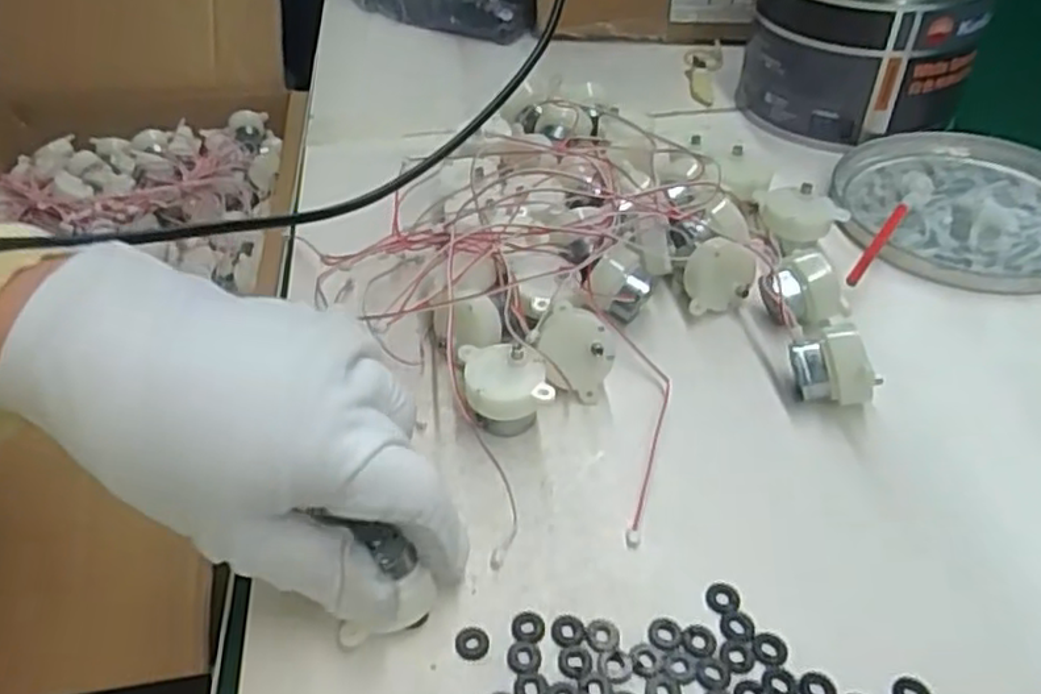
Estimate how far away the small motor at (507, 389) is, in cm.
33.4
